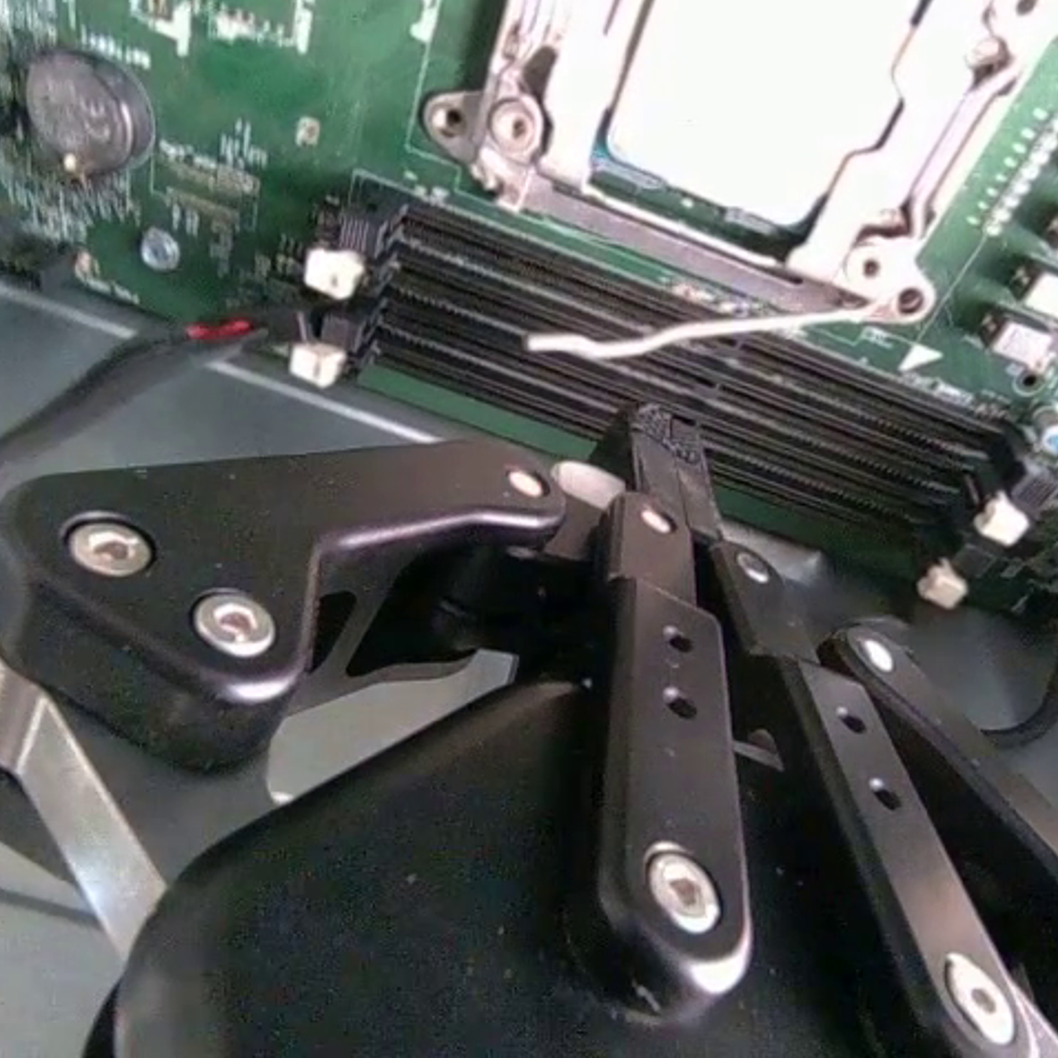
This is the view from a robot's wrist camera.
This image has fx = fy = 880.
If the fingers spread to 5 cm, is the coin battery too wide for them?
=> nope
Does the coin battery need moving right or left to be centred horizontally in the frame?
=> right
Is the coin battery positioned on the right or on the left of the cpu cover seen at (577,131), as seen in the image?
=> left
